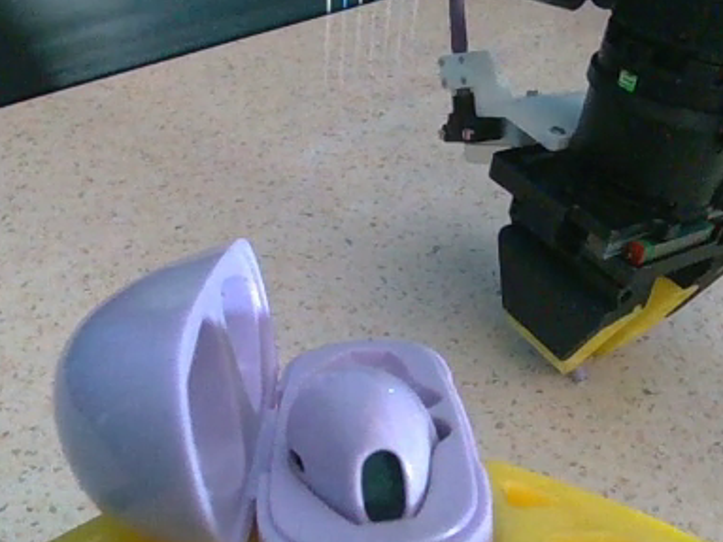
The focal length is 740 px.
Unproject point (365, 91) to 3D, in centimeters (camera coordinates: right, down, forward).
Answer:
(0.3, -13.0, 52.9)

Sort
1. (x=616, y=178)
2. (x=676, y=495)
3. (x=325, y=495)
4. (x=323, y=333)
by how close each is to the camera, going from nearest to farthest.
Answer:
(x=325, y=495)
(x=616, y=178)
(x=676, y=495)
(x=323, y=333)

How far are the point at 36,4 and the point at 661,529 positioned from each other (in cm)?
51.0

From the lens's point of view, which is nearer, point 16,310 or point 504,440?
point 504,440

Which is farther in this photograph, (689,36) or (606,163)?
(606,163)

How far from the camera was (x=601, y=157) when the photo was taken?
0.862 ft

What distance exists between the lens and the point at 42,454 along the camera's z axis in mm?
292

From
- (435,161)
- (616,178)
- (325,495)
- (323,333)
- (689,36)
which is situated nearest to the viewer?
(325,495)

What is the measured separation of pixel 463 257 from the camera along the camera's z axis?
0.392m

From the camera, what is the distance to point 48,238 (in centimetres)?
38.9

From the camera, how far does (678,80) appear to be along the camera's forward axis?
234mm

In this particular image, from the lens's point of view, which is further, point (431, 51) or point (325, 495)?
point (431, 51)

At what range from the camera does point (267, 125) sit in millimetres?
486

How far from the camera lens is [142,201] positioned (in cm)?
41.6

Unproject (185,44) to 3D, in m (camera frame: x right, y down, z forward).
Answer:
(-0.136, -0.175, 0.560)

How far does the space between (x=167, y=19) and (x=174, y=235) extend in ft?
0.736

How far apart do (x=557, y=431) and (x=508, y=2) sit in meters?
0.487

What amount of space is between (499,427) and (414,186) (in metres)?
0.176

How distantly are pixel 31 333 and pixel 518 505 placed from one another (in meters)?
0.311

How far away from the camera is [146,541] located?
0.069 m

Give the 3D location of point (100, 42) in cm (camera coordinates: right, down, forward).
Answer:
(-18.5, -16.3, 51.5)

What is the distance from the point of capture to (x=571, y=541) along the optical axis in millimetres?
68

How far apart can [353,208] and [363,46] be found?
0.718 ft
